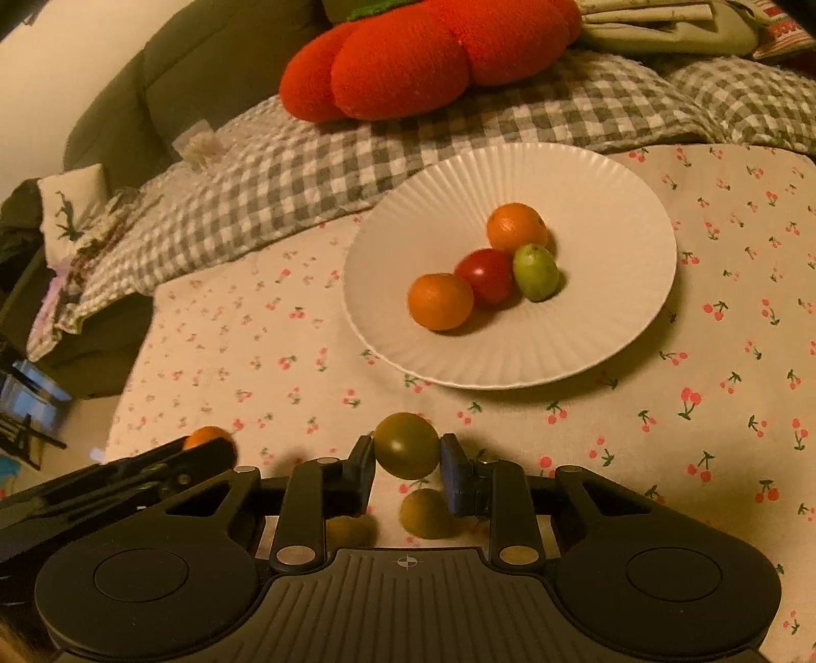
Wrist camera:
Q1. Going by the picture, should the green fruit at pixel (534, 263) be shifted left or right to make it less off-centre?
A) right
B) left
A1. B

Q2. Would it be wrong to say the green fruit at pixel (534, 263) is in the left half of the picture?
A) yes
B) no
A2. A

